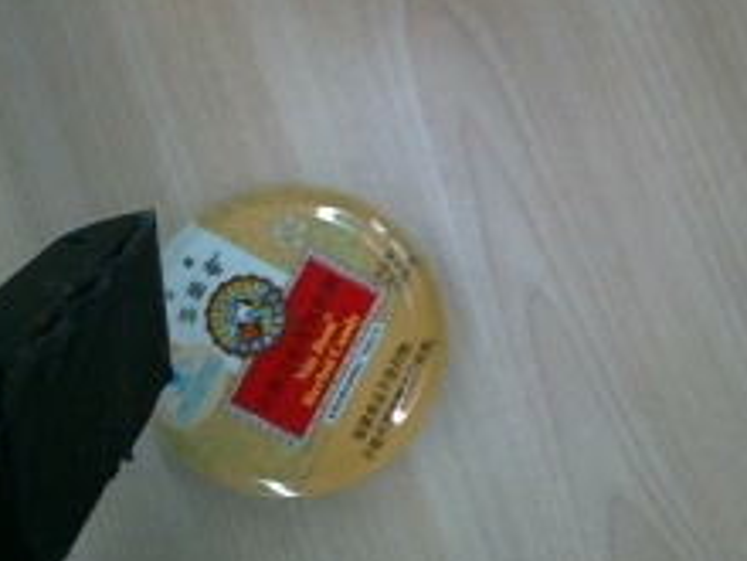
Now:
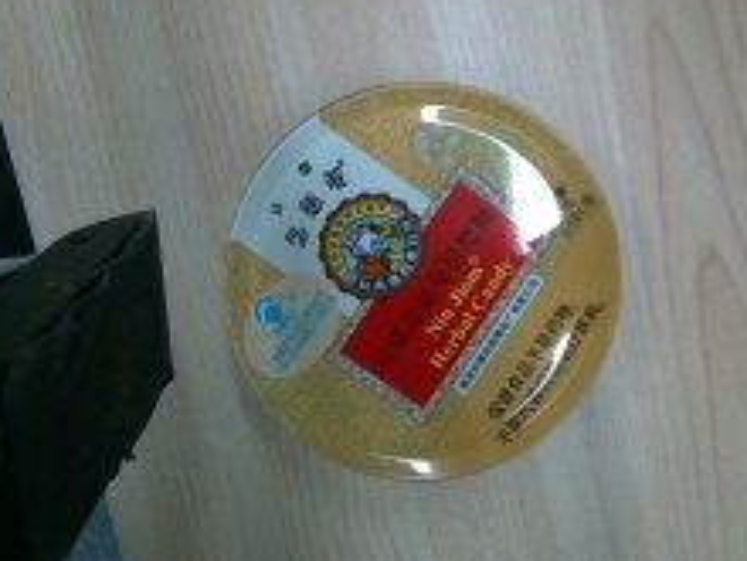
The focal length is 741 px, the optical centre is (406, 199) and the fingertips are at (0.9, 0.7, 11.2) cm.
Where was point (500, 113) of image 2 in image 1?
[336, 202]
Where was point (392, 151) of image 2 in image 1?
[255, 241]
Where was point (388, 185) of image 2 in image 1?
[255, 267]
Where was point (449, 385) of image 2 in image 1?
[320, 418]
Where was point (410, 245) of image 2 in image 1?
[277, 311]
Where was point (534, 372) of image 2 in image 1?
[386, 399]
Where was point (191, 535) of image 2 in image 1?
out of view
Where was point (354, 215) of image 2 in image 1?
[231, 294]
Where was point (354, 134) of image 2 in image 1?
[224, 231]
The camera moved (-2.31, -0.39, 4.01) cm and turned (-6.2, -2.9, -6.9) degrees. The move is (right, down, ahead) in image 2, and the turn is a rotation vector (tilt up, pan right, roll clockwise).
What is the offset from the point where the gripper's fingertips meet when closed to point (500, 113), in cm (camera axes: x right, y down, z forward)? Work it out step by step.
In image 1: (336, 202)
Lens distortion: small
Corrected for the turn = (336, 202) rotated by (6.2, 2.9, 6.9) degrees = (378, 116)
Shift in x = 378 - 500 = -122 px
Pixels from centre = 378 - 406 = -28 px
Depth = (focal length * move right - pixels from centre * move ahead) / shift = (741 * (-2.31) - (-28) * 4.01) / (-122) = (-1711.71 - (-112.28)) / (-122) = -1599.43 / (-122) = 13.1 cm
Right of the camera = (x - centre x) * depth / focal length = (500 - 406) * 13.1 / 741 = 1.7 cm
Down from the camera = (y - centre y) * depth / focal length = (113 - 199) * 13.1 / 741 = -1.5 cm
Offset = (right, down, depth) - fingertips = (1.7, -1.5, 13.1) - (0.9, 0.7, 11.2) = (0.8, -2.2, 1.9) cm
Between the fingers? no
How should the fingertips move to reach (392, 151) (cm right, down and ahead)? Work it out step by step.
In image 1: (255, 241)
Lens distortion: small
Corrected for the turn = (255, 241) rotated by (6.2, 2.9, 6.9) degrees = (294, 145)
Shift in x = 294 - 392 = -98 px
Pixels from centre = 294 - 406 = -112 px
Depth = (focal length * move right - pixels from centre * move ahead) / shift = (741 * (-2.31) - (-112) * 4.01) / (-98) = (-1711.71 - (-449.12)) / (-98) = -1262.59 / (-98) = 12.9 cm
Right of the camera = (x - centre x) * depth / focal length = (392 - 406) * 12.9 / 741 = -0.2 cm
Down from the camera = (y - centre y) * depth / focal length = (151 - 199) * 12.9 / 741 = -0.8 cm
Offset = (right, down, depth) - fingertips = (-0.2, -0.8, 12.9) - (0.9, 0.7, 11.2) = (-1.1, -1.5, 1.7) cm
Between the fingers? no
